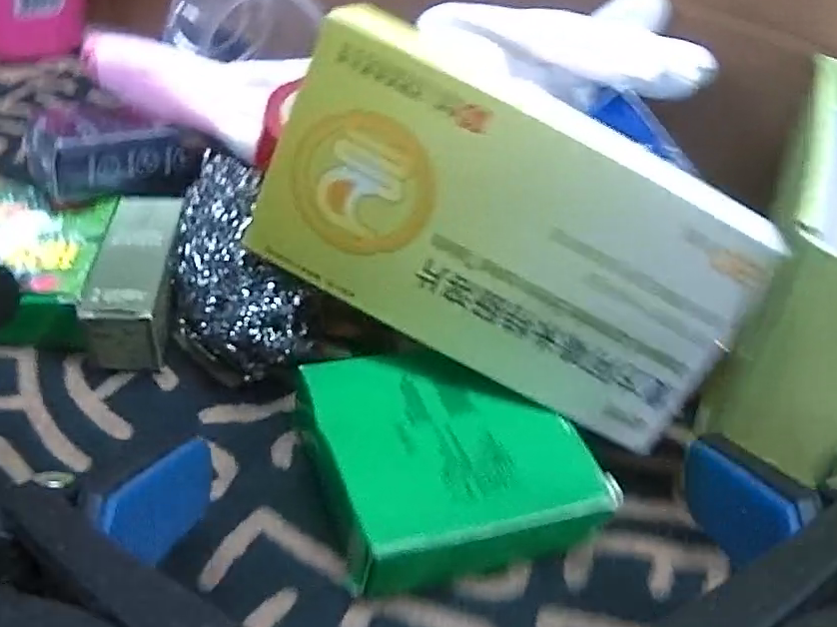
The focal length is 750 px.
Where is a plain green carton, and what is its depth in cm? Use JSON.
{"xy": [457, 472], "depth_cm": 16.3}
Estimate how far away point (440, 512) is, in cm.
15.4
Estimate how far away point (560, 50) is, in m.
0.229
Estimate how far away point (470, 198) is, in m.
0.165
